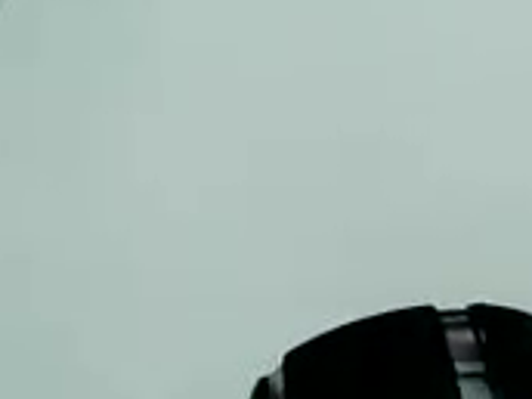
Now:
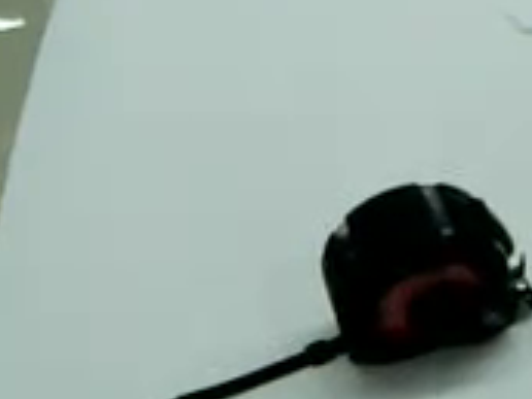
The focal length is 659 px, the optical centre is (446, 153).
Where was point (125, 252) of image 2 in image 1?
[11, 307]
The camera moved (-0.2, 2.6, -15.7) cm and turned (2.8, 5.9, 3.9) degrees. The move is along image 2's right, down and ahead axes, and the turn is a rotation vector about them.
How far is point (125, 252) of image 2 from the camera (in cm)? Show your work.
Match in image 1: (11, 307)
Lens distortion: too large to triangulate
Depth by eye ≈ 35.0 cm
